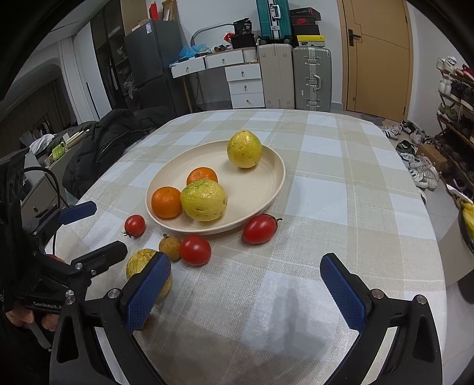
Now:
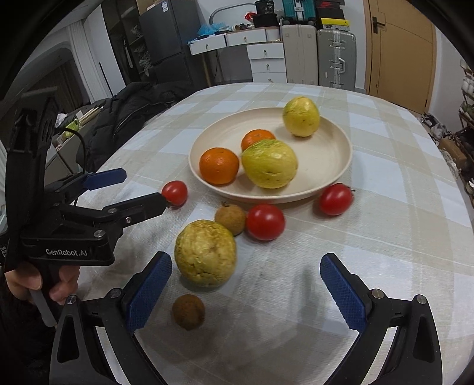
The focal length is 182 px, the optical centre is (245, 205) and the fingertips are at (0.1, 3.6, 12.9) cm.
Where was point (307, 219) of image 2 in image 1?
[236, 246]
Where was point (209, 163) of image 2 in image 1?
[157, 201]
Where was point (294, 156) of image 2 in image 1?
[221, 193]
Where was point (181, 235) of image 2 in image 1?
[129, 260]
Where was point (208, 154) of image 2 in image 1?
[157, 193]
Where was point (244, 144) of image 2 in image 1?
[188, 182]
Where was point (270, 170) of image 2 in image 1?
[198, 208]
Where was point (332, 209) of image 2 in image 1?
[256, 238]
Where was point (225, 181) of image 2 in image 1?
[171, 215]
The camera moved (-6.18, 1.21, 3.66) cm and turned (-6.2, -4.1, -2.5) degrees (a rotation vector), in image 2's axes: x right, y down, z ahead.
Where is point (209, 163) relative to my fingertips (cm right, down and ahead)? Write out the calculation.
In image 1: (157, 201)
Lens distortion: too large to triangulate
Estimated depth: about 19.7 cm
Right of the camera = (x - centre x) * depth / focal length = (209 - 245) * 19.7 / 182 = -3.9 cm
Down from the camera = (y - centre y) * depth / focal length = (163 - 205) * 19.7 / 182 = -4.5 cm
Offset = (right, down, depth) - fingertips = (-3.9, -4.5, 19.7) - (0.1, 3.6, 12.9) = (-4.0, -8.1, 6.8) cm
Between the fingers? no
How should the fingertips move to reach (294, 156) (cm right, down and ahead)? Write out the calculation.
In image 1: (221, 193)
Lens distortion: small
Corrected for the turn = (221, 193) rotated by (6.2, 4.1, 2.5) degrees = (235, 172)
Disparity in x = 235 - 294 = -59 px
Pixels from centre = 235 - 245 = -10 px
Depth = (focal length * move right - pixels from centre * move ahead) / disparity = (182 * (-6.18) - (-10) * 3.66) / (-59) = (-1124.76 - (-36.6)) / (-59) = -1088.16 / (-59) = 18.4 cm
Right of the camera: about 5.1 cm
Down from the camera: about -5.1 cm
Offset = (right, down, depth) - fingertips = (5.1, -5.1, 18.4) - (0.1, 3.6, 12.9) = (5.0, -8.7, 5.5) cm
Between the fingers? no
